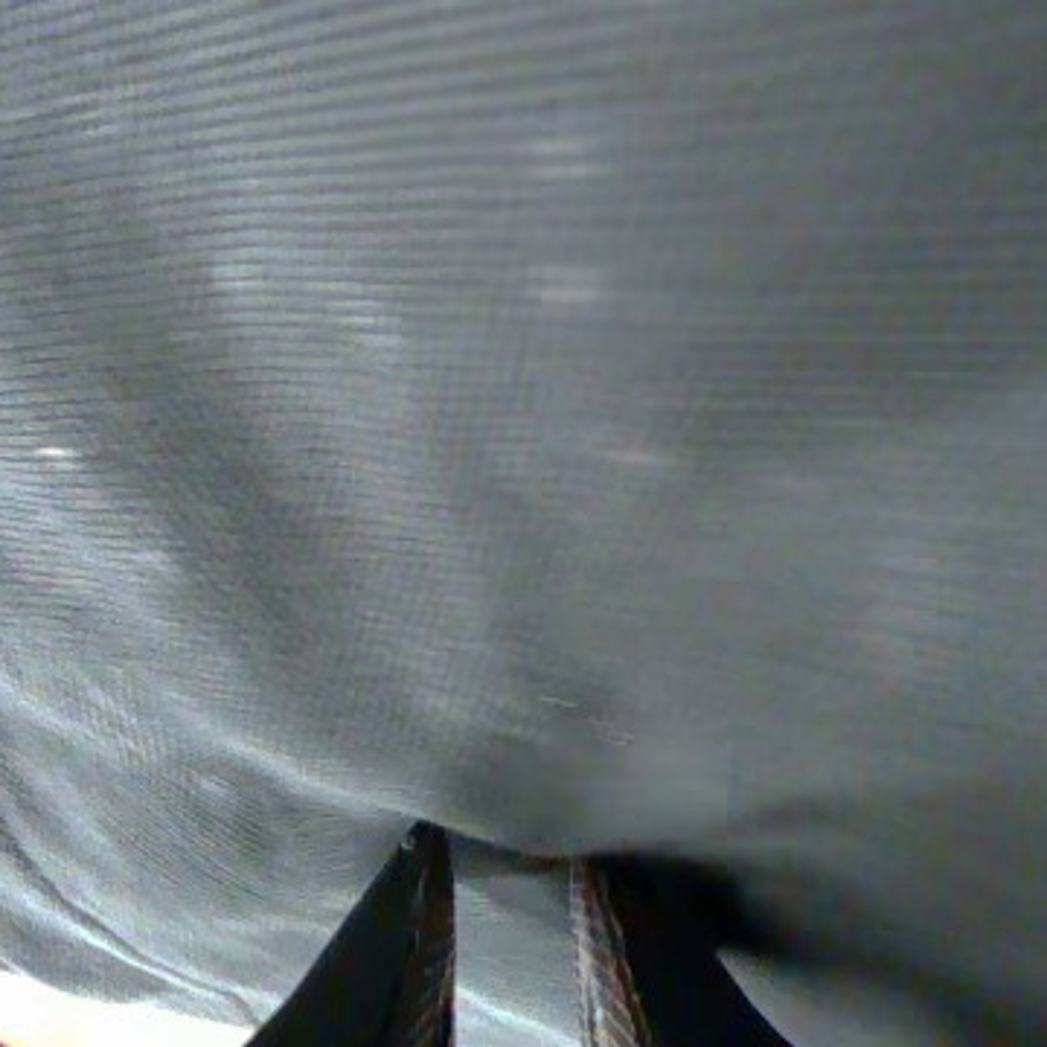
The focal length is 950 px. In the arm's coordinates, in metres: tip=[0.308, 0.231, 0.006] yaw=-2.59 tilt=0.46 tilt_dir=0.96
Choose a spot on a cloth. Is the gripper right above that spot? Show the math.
Cloth: pixel (699, 434)
Going straight down, the gripper lands at: (530, 866)
Offset right in the image ≈ 0.011 m
Offset up in the image ≈ 0.053 m
Image right, in the arm's axes = (cos(yaw), sin(yaw)) = (cos(-2.59), sin(-2.59)) = (-0.852, -0.524)
Image up, in the arm's axes = (-sin(yaw), cos(yaw)) = (0.524, -0.852)
Move = offset right × image right + offset up × image up = 0.011 × (-0.852, -0.524) + 0.053 × (0.524, -0.852) = (0.018, -0.051) m
Target = tip + move = (0.308, 0.231) + (0.018, -0.051) = (0.326, 0.180) m
Distance to move = √(0.018² + (-0.051)²) = 0.054 m
Lined up (within 0.02 m)? 0.054 ≥ 0.02, so no
